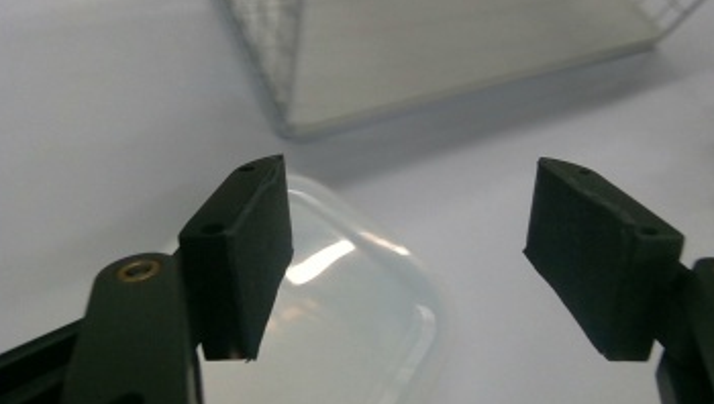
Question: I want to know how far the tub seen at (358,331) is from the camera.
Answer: about 0.234 meters

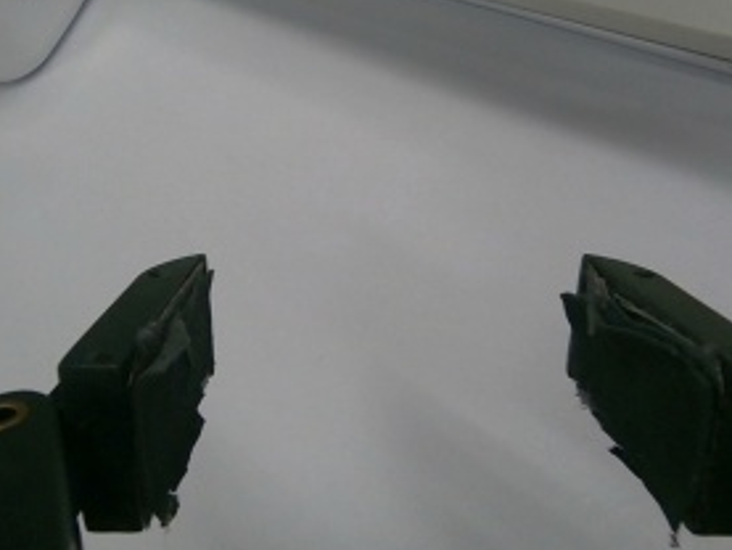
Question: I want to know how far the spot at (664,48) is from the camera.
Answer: about 0.214 meters

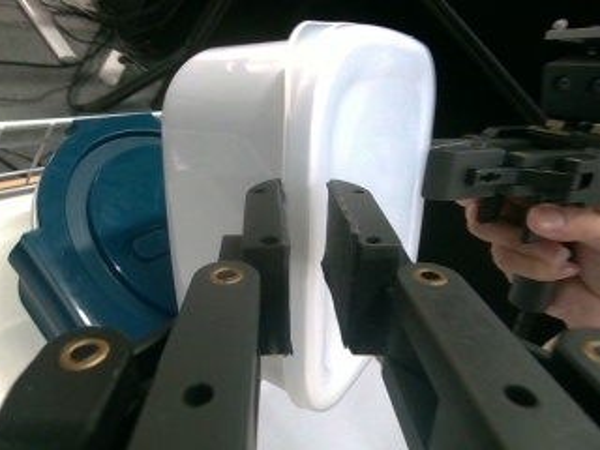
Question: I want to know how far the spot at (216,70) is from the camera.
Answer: about 0.140 meters

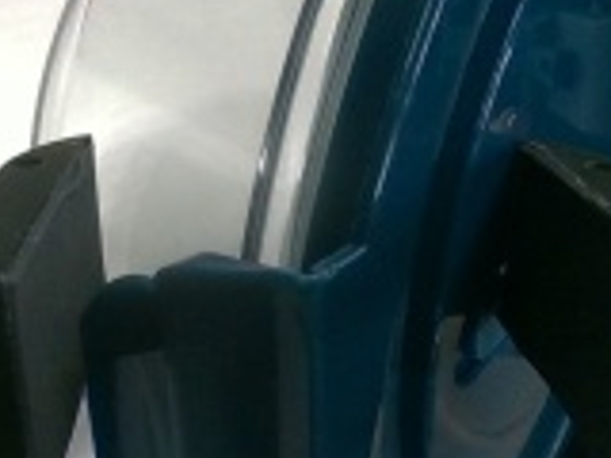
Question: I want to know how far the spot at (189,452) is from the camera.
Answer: about 0.087 meters

